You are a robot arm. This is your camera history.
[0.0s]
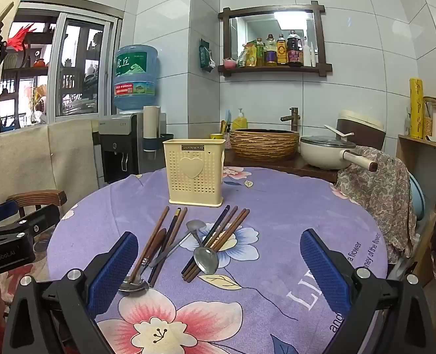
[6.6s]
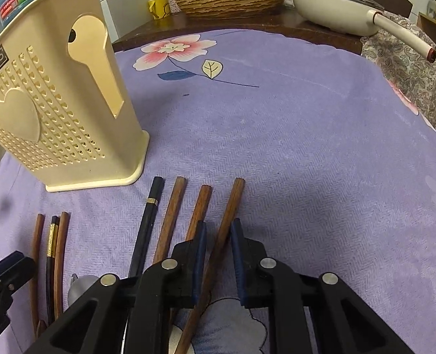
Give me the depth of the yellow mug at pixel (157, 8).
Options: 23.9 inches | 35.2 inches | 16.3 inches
23.9 inches
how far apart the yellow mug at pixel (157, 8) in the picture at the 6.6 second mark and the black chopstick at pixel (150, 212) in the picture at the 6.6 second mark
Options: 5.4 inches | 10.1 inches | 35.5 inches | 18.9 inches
35.5 inches
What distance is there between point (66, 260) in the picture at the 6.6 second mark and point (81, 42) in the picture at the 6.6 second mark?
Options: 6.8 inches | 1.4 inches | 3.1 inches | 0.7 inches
6.8 inches
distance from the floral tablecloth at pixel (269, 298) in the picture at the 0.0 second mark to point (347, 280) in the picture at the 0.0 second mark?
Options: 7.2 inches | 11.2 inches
7.2 inches
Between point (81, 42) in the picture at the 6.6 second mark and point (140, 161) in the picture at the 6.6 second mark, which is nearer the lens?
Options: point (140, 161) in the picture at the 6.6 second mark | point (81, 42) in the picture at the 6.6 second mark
point (81, 42) in the picture at the 6.6 second mark
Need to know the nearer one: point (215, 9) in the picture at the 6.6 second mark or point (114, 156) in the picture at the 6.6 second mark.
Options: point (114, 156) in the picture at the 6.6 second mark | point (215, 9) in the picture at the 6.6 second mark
point (114, 156) in the picture at the 6.6 second mark
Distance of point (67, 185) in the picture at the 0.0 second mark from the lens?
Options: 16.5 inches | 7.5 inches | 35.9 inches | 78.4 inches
35.9 inches
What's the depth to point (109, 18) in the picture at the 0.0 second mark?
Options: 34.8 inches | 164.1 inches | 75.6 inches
34.8 inches
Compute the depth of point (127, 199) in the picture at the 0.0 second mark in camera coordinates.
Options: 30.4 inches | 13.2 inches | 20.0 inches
20.0 inches
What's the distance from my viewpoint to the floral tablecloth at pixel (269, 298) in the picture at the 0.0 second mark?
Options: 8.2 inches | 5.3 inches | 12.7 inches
8.2 inches
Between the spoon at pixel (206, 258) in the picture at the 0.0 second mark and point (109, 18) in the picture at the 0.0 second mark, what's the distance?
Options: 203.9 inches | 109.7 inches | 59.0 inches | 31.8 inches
59.0 inches
